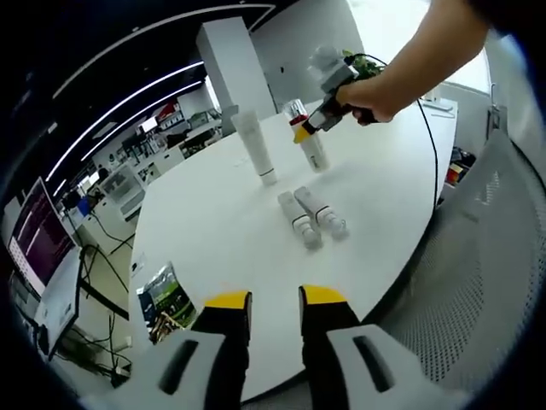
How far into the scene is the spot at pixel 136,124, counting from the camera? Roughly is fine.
The camera depth at the spot at pixel 136,124 is 136 inches.
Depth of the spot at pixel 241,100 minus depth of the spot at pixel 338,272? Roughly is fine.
From the viewpoint, the spot at pixel 241,100 is farther than the spot at pixel 338,272 by approximately 87 inches.
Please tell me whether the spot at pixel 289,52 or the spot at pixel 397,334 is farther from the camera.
In this photo, of the spot at pixel 289,52 and the spot at pixel 397,334, the more distant one is the spot at pixel 289,52.
